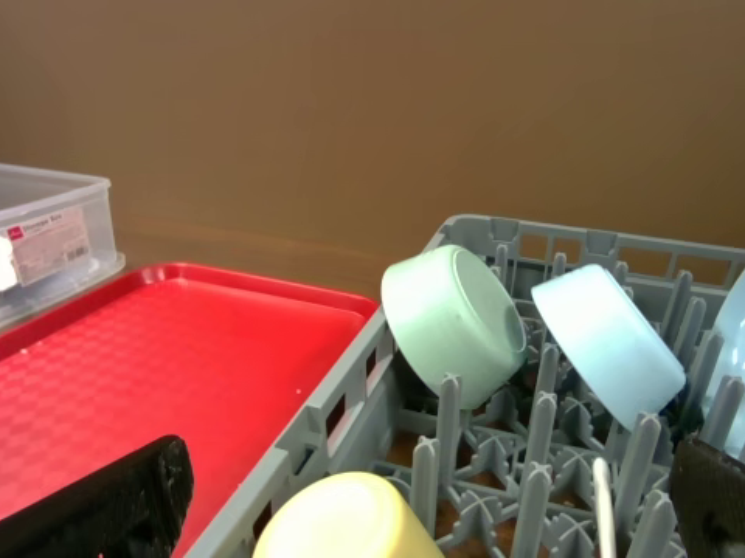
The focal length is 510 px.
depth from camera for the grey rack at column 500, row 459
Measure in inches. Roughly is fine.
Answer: The depth is 13 in.
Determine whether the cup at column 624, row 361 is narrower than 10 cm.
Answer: yes
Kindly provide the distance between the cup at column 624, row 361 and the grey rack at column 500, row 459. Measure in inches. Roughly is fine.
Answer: ~4 in
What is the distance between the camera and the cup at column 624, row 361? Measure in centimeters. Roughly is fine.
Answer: Somewhere near 29 cm.
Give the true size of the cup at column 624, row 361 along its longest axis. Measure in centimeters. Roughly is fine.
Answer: 10 cm.
